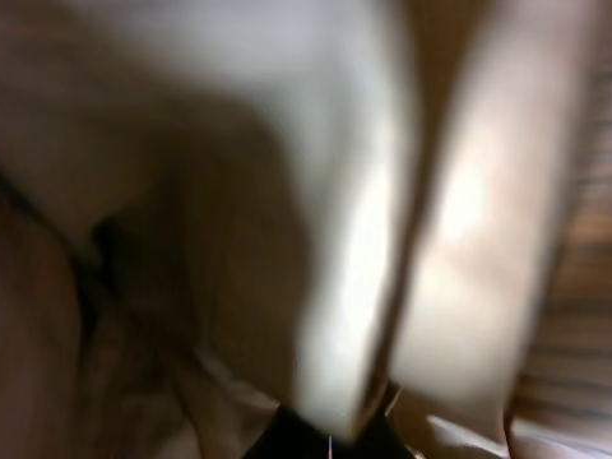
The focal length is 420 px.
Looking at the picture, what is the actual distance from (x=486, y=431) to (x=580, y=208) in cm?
5.2

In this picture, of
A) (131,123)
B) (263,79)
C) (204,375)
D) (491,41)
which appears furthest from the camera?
(204,375)

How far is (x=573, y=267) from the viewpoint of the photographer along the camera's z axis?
2.35 inches

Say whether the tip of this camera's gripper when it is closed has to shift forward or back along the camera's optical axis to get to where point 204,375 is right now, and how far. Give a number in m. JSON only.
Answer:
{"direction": "forward", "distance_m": 0.027}

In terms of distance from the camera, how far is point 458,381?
0.081 meters

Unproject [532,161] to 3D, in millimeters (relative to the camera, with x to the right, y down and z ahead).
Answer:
(33, -10, 58)

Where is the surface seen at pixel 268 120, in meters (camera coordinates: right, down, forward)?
(-0.007, -0.021, 0.080)

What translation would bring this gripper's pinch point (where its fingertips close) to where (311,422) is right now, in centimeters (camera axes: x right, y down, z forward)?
(-0.4, -0.4, -3.1)

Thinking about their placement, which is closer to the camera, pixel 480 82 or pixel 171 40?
pixel 480 82

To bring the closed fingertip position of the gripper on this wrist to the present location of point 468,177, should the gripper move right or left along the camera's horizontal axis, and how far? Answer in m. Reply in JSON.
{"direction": "right", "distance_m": 0.020}

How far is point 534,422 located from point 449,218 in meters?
0.043

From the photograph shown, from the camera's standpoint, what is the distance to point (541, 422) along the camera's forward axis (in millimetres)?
74

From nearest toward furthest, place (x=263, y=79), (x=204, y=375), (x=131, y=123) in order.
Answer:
(x=263, y=79) < (x=131, y=123) < (x=204, y=375)

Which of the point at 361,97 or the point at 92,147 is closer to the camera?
the point at 361,97

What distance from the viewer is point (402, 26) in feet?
0.195

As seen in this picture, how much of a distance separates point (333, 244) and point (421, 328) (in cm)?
2.4

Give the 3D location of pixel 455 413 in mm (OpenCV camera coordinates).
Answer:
(32, 39, 85)

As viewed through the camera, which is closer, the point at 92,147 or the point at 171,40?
the point at 171,40

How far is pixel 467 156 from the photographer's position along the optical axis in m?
0.062

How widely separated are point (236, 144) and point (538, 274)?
0.062 meters

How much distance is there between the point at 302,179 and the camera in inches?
3.23

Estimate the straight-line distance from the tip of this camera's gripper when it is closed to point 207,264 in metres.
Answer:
0.042

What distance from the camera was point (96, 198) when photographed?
11.3 cm

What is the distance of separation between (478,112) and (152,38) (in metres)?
0.065

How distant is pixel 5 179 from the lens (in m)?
0.111

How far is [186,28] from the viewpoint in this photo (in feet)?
0.259

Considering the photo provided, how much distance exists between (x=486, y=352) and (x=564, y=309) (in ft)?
0.057
